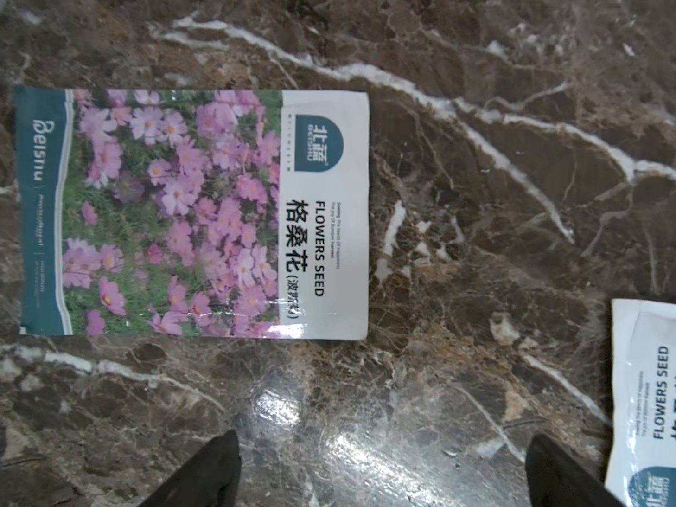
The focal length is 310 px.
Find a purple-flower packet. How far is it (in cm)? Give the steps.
Pixel: (192, 212)
Edges: (20, 211), (367, 215)
Apparent span = sqrt((367 - 20)^2 + (215 - 211)^2) = 347 px
True span ≈ 17.5 cm
Distance = focal length * true span / apparent span = 310 * 17.5 / 347 = 15.6 cm
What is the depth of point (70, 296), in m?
0.156
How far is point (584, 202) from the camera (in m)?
0.159
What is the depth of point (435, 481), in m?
0.157
